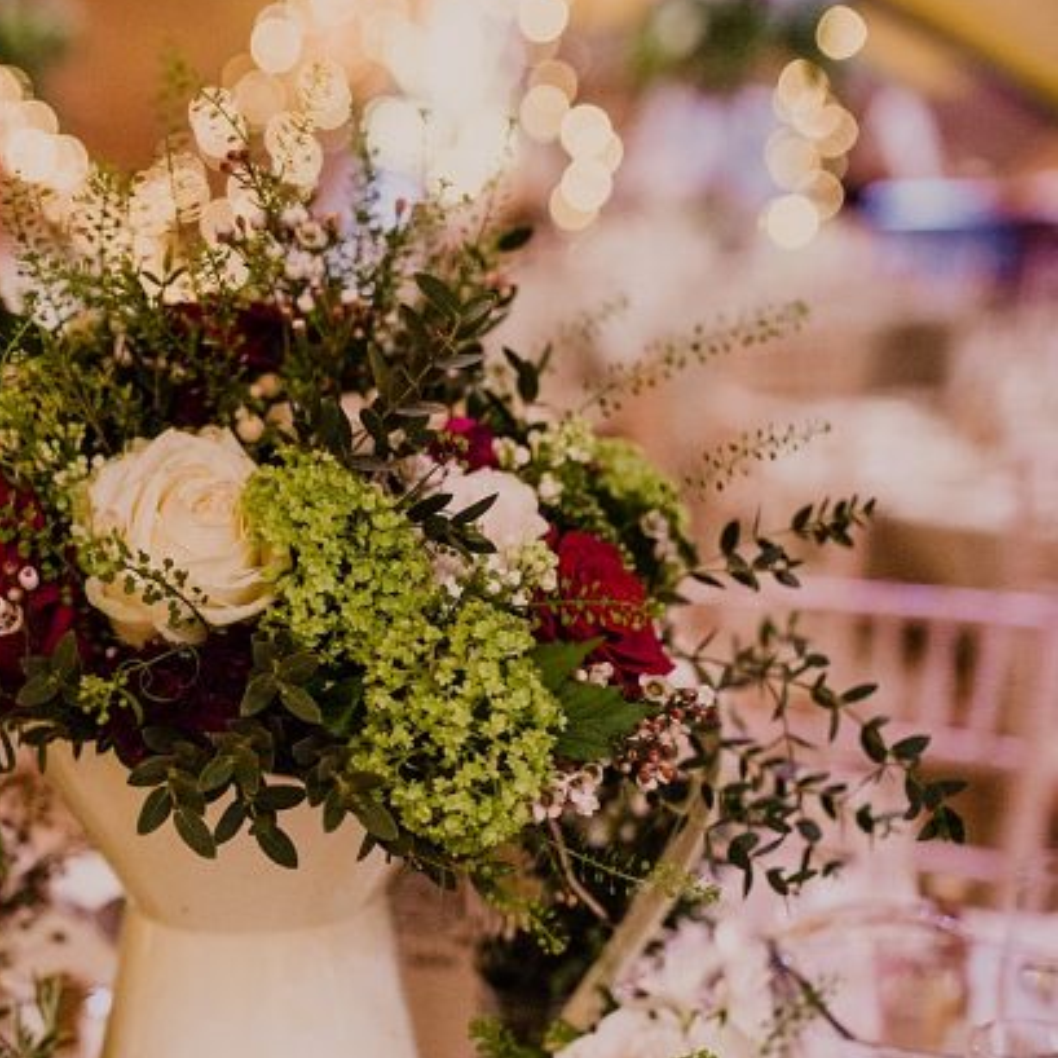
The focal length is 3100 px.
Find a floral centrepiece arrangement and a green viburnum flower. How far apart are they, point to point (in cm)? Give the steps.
Floral centrepiece arrangement: at (247, 547), depth ≈ 99.5 cm
Green viburnum flower: at (412, 660), depth ≈ 98.9 cm
Gap across the image ≈ 6.4 cm
Depth gap = 99.5 - 98.9 = 0.6 cm
Total distance = √(gap across the image² + depth gap²) = √(6.4² + 0.6²) = 6.4 cm
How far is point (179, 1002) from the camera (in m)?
1.10
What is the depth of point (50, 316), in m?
1.08
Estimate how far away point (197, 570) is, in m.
0.99
